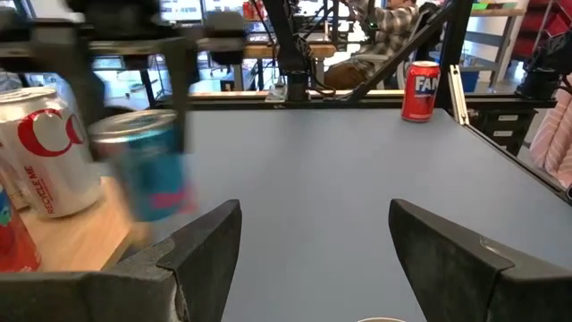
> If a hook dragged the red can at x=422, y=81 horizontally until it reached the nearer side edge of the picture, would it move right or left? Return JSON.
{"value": "right"}
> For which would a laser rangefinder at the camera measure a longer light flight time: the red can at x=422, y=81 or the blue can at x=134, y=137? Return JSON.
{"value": "the red can"}
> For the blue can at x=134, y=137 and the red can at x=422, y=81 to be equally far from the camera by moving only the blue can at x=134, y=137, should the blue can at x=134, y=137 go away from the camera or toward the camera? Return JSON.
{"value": "away from the camera"}
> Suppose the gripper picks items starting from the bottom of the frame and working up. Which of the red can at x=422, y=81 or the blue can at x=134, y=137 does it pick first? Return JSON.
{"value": "the blue can"}
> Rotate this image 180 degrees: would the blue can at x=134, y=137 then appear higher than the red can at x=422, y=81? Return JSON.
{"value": "yes"}
